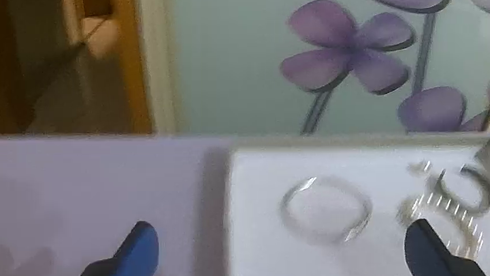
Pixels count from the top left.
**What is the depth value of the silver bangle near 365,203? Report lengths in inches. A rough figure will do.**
~12 inches

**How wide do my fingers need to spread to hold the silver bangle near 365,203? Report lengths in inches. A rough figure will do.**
~3 inches

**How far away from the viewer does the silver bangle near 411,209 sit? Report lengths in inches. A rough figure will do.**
~12 inches

